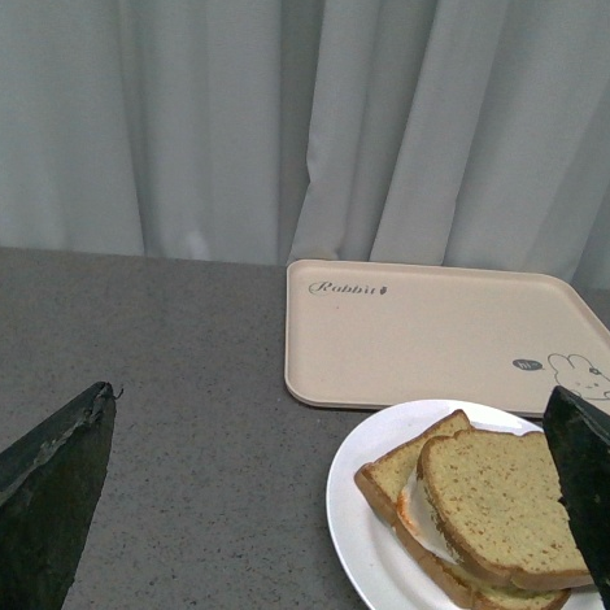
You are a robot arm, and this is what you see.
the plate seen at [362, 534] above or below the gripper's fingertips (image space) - below
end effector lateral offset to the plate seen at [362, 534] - 49 millimetres right
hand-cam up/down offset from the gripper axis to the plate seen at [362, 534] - 248 millimetres down
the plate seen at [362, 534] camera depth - 357 millimetres
